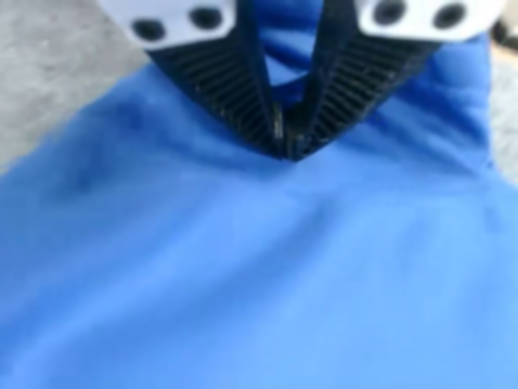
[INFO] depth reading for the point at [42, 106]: 0.117 m
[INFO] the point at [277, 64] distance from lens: 0.136 m
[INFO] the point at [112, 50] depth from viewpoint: 0.135 m
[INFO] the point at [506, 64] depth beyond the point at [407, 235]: 0.062 m
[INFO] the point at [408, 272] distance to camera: 0.106 m
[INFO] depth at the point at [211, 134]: 0.120 m
